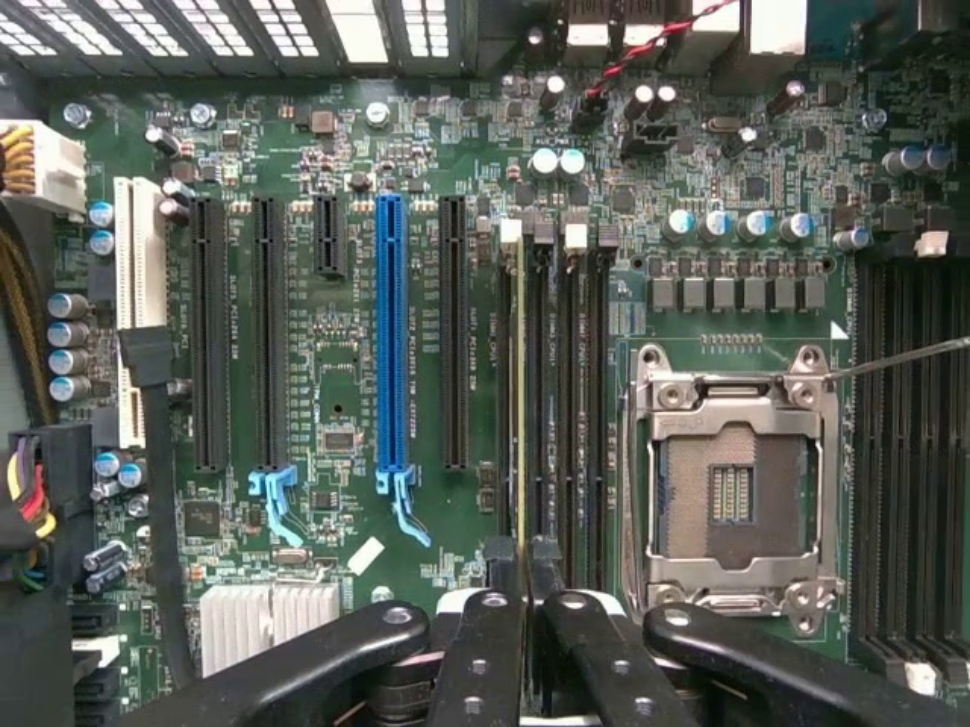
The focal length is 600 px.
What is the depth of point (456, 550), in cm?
21.0
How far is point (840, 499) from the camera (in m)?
0.212
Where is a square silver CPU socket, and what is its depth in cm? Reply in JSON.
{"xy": [737, 486], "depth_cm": 20.9}
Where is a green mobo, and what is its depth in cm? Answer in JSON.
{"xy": [343, 364], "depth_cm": 20.7}
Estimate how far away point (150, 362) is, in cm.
18.6
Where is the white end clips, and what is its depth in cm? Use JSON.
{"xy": [510, 232], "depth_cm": 18.8}
